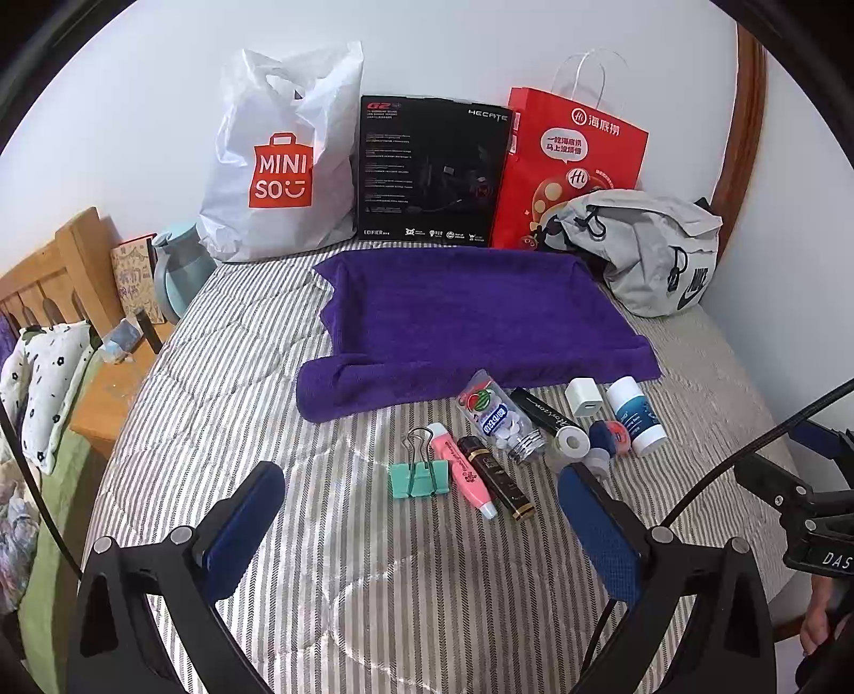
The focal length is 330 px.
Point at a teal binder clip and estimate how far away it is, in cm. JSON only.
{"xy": [416, 478], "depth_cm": 22.7}
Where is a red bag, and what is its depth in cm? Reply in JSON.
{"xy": [570, 150], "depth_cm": 35.4}
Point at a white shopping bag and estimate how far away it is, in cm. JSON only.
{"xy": [280, 184], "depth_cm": 33.9}
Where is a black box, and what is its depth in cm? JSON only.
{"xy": [431, 157], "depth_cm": 39.1}
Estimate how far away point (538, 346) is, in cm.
34.2
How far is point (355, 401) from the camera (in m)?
0.267
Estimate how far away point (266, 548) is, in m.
0.188
